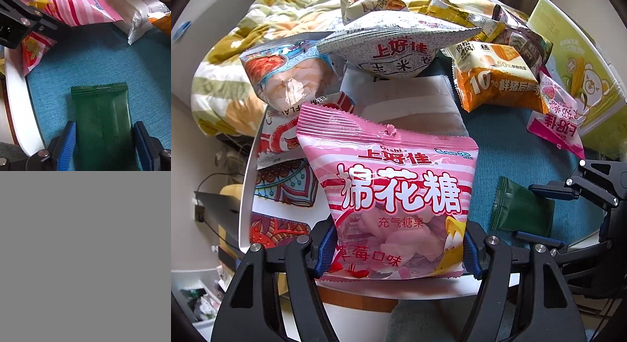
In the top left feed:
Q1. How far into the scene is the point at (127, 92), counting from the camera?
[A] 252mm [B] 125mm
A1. B

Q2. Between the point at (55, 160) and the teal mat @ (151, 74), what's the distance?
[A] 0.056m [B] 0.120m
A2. B

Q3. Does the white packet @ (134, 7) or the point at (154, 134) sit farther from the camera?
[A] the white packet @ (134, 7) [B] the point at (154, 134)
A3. A

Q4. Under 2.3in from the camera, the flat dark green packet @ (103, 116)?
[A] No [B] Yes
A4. A

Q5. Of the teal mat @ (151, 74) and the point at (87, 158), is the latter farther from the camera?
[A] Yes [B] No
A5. B

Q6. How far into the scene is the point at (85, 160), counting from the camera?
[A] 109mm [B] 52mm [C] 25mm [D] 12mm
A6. A

